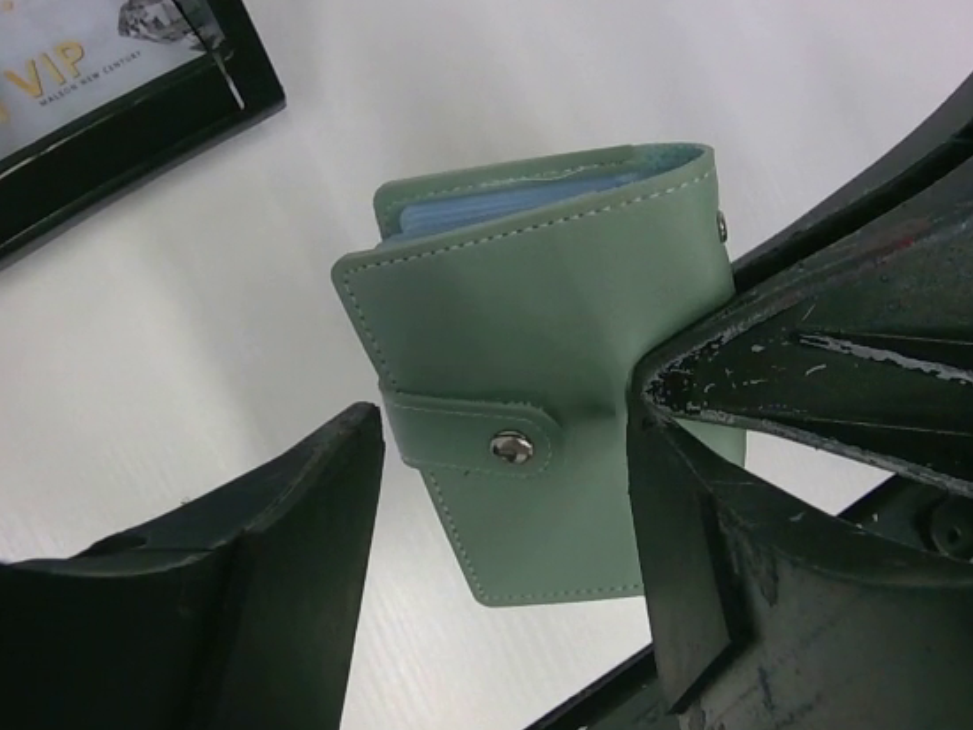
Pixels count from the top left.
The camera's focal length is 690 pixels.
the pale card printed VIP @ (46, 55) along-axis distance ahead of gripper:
6in
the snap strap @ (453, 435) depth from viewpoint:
6in
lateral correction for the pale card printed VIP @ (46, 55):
left
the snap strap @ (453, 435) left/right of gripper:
left
